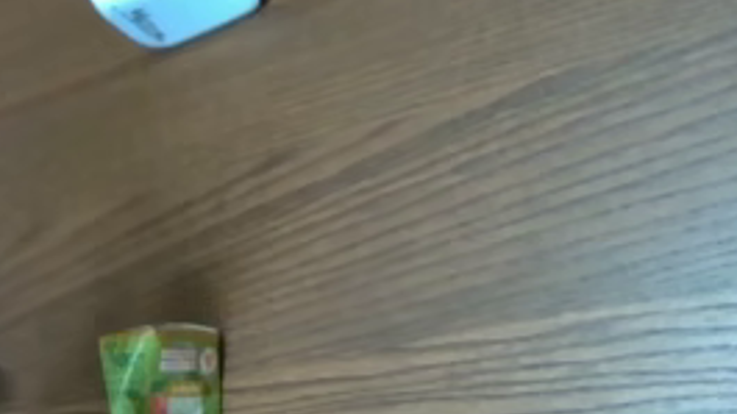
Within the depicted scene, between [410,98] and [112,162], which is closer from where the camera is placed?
[410,98]

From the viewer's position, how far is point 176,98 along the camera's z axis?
56.8 cm

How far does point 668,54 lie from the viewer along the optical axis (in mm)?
424

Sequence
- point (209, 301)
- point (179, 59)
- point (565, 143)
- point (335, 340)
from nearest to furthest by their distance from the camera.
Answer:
1. point (565, 143)
2. point (335, 340)
3. point (209, 301)
4. point (179, 59)

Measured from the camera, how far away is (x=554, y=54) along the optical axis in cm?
45.3

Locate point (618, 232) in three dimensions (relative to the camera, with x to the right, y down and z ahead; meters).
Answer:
(0.118, 0.012, 0.417)

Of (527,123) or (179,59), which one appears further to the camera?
(179,59)

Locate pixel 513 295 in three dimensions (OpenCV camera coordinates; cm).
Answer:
(7.1, 4.3, 43.5)

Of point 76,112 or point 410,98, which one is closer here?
point 410,98

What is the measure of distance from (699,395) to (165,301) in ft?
0.996

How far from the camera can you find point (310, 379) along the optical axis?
47.8 cm

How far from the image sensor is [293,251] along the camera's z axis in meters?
0.501

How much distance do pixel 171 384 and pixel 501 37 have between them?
24.7 centimetres

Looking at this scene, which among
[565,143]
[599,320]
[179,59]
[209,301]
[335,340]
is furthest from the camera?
[179,59]

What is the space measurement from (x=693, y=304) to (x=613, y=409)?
0.196ft

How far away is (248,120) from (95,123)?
0.120m

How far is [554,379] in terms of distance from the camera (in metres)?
0.416

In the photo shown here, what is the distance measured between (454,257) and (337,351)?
0.080 m

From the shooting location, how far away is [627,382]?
39.9 centimetres

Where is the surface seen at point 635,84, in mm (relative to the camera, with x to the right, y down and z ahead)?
(130, -59, 429)

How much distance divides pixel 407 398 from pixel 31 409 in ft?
0.831

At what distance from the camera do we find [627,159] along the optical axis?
42.2cm

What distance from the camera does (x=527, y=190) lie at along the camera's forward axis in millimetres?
443
